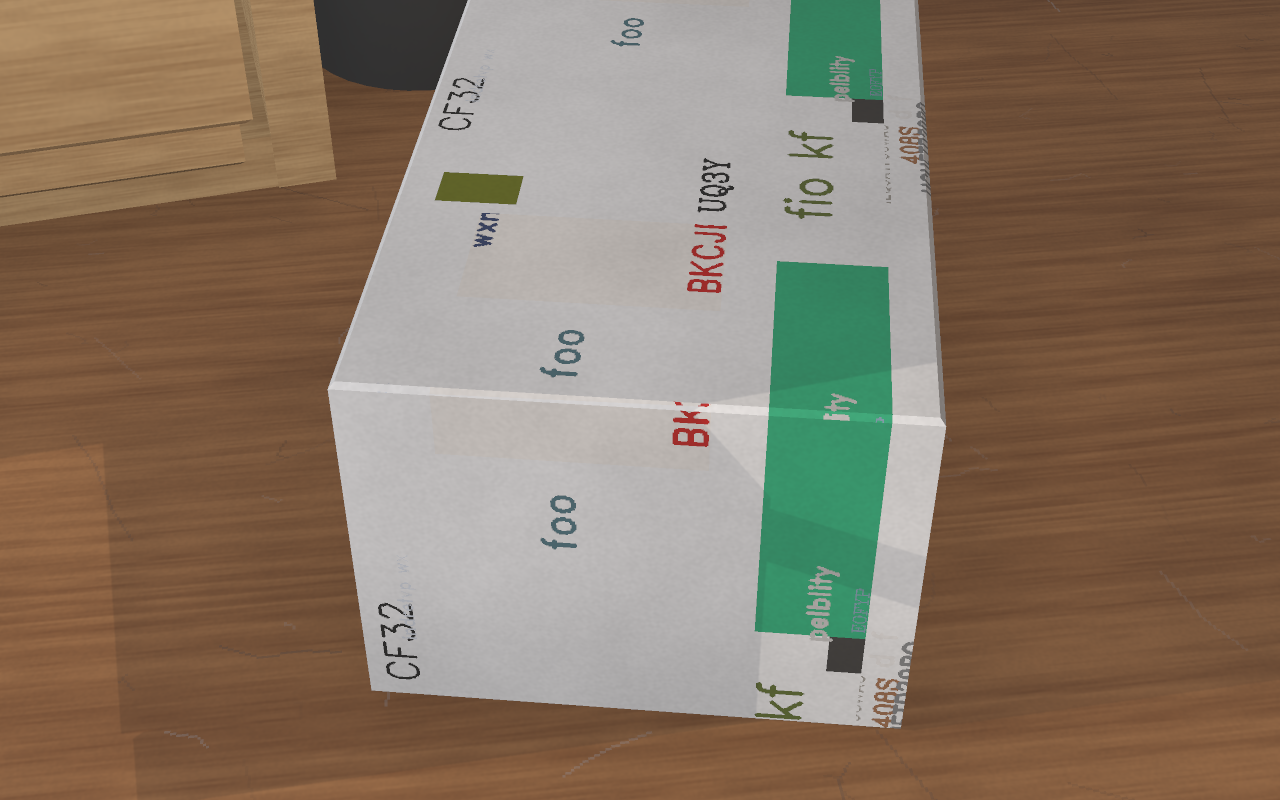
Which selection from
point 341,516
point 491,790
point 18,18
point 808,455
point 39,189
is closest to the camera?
point 18,18

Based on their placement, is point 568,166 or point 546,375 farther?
point 568,166

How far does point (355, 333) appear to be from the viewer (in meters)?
0.24

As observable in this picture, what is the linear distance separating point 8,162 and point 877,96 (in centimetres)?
17.6

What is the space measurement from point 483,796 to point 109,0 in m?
0.12

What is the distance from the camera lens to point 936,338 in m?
0.24

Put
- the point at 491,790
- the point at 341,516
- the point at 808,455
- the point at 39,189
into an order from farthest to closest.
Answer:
1. the point at 39,189
2. the point at 341,516
3. the point at 491,790
4. the point at 808,455

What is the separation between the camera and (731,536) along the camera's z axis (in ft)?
0.80

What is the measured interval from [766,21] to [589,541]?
11.2cm

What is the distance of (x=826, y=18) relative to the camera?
1.023 ft

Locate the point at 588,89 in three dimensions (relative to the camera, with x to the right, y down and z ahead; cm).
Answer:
(-0.9, -5.2, 29.2)

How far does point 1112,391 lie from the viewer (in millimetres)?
329

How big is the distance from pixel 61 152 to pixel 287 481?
94 mm

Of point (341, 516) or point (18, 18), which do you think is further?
point (341, 516)

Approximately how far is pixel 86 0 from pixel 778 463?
0.341ft

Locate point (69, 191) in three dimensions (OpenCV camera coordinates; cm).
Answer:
(-12.1, -4.4, 37.0)

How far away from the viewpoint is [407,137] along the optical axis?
15.71 inches

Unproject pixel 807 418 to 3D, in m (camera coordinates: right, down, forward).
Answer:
(0.022, 0.002, 0.228)

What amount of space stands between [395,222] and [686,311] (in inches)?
1.91

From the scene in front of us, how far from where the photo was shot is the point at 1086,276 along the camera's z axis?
358 millimetres

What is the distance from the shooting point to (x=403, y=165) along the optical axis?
39.0 cm

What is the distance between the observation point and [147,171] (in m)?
0.36

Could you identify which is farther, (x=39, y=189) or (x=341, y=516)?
(x=39, y=189)
